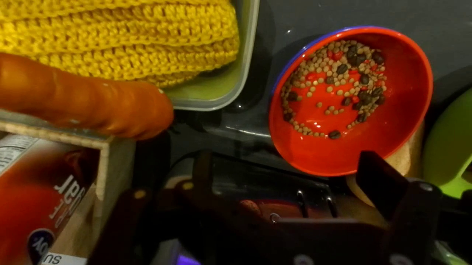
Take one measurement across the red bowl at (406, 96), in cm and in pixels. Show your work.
Real size ≈ 13.8 cm
Edges: (271, 136), (429, 63)
Apparent size = √((429 − 271)² + (136 − 63)²) = 174 px
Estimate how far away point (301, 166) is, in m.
0.265
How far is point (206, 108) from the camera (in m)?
0.206
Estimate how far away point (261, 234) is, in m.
0.080
